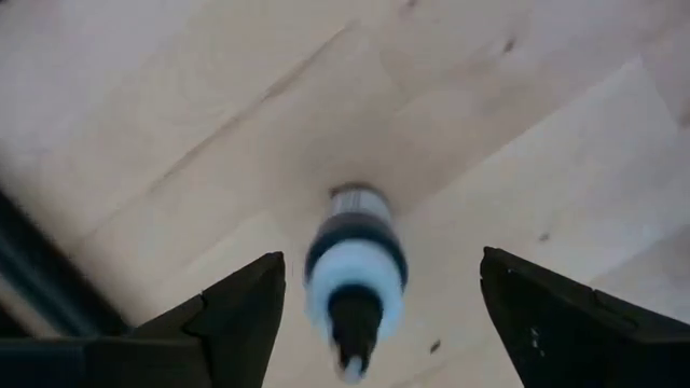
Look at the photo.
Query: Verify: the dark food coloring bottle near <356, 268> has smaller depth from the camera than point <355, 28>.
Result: yes
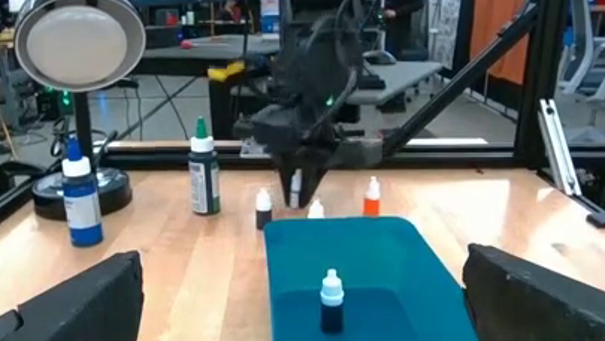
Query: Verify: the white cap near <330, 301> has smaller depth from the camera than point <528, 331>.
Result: no
